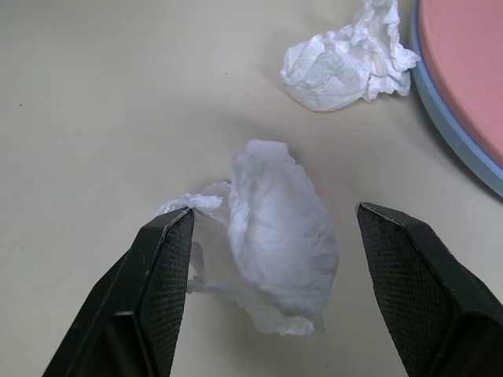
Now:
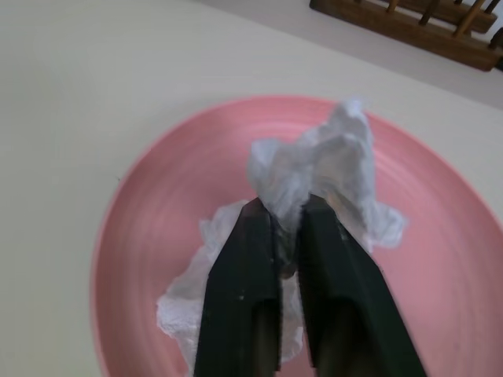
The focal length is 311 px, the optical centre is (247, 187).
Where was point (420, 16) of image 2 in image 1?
out of view
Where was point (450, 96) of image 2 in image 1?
out of view
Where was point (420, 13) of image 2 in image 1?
out of view
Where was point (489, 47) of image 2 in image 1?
out of view
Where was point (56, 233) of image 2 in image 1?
[335, 16]
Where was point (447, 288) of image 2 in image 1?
out of view
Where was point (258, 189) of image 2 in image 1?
moved
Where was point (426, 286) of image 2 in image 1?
out of view
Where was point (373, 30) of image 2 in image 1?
out of view
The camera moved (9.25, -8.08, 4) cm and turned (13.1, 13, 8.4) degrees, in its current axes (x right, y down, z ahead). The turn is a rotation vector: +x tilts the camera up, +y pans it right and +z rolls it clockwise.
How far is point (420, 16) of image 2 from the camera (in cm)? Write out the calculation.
In image 1: out of view, so can't triangulate
Depth ≈ 37.5 cm
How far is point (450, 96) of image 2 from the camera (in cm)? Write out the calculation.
In image 1: out of view, so can't triangulate
Depth ≈ 28.8 cm
